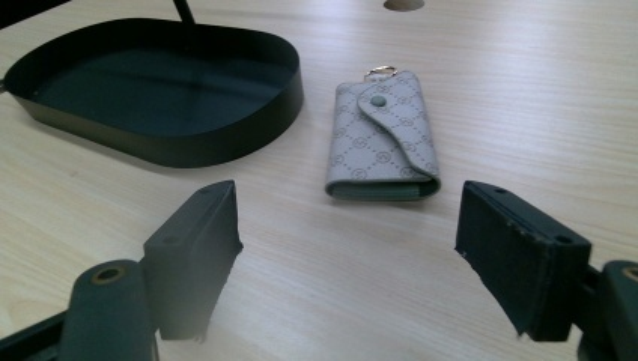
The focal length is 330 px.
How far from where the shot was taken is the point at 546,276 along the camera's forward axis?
66 millimetres

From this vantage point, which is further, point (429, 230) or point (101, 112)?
point (101, 112)

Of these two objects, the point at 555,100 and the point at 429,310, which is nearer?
the point at 429,310

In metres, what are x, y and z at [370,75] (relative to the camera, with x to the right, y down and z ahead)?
(0.046, -0.092, 0.290)

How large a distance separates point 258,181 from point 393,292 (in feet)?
0.359

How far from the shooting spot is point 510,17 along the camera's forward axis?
341 mm

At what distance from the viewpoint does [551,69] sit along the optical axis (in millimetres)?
270

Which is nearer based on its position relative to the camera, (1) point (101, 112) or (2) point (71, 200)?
(2) point (71, 200)

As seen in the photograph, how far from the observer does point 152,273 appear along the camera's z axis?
6.6 cm

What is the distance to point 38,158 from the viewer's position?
0.254m

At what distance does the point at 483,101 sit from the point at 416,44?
0.107m

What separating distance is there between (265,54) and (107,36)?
199 mm

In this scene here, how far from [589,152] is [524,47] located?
14.0 centimetres

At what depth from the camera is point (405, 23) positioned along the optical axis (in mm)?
355

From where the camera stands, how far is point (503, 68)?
0.913 ft

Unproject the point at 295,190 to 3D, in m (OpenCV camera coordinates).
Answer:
(-0.014, 0.006, 0.207)

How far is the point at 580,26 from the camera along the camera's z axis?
0.313m
